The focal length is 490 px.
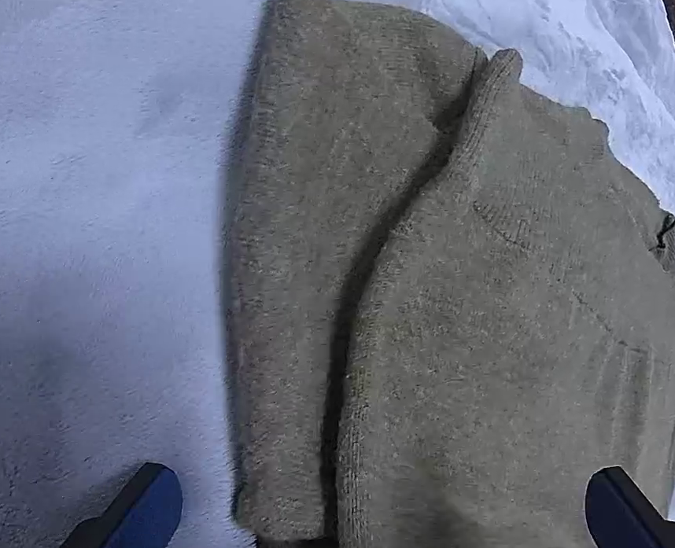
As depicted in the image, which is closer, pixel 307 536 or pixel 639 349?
pixel 307 536

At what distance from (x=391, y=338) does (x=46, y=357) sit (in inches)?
3.75

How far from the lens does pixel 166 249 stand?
0.116m

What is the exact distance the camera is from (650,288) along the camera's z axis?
0.287 metres

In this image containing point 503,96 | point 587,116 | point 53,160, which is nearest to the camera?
point 53,160

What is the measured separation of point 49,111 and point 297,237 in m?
0.074

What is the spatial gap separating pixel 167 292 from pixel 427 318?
82 millimetres

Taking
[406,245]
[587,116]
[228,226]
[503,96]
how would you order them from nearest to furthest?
[228,226] < [406,245] < [503,96] < [587,116]

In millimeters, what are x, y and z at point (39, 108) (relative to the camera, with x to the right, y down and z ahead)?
(-73, -42, 97)

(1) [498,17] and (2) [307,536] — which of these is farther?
(1) [498,17]

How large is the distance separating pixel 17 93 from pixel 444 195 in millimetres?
137

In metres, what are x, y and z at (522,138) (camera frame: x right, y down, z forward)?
(0.081, -0.062, 0.198)

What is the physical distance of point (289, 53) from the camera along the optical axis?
0.418 feet

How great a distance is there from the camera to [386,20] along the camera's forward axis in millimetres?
159

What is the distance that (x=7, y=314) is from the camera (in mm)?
92

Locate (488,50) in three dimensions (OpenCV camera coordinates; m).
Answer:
(0.067, -0.105, 0.199)

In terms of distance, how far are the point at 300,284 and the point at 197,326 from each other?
29 millimetres

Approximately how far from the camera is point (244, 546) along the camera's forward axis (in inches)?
4.51

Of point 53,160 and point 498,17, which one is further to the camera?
point 498,17

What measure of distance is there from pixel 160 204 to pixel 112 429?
0.056 m

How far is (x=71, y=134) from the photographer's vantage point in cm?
10.3

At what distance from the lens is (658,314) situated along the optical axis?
30.0cm

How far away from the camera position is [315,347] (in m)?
0.129
